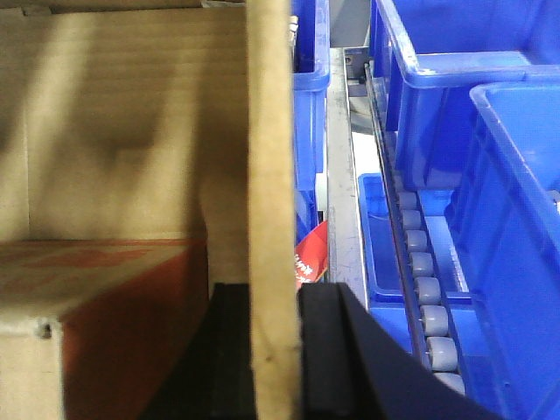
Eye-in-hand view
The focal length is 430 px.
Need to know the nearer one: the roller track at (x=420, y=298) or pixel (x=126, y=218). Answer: Pixel (x=126, y=218)
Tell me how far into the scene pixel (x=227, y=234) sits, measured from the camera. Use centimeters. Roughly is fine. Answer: 25 cm
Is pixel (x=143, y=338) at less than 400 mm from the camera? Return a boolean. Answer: True
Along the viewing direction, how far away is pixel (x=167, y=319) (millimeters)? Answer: 223 mm
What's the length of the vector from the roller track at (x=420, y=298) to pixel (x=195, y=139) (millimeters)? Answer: 324 mm
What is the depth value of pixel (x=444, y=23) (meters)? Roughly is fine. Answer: 0.84 m
